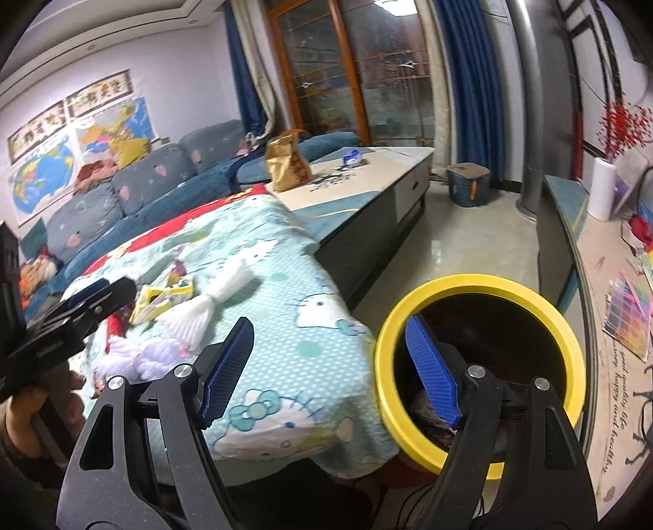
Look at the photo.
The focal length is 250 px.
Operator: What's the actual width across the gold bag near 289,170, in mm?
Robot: 179mm
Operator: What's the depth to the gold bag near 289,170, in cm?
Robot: I'd say 107.6cm.
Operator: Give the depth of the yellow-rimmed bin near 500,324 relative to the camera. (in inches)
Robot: 11.7in from the camera.
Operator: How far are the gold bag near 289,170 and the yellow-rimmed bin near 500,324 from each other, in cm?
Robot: I get 101.7cm.
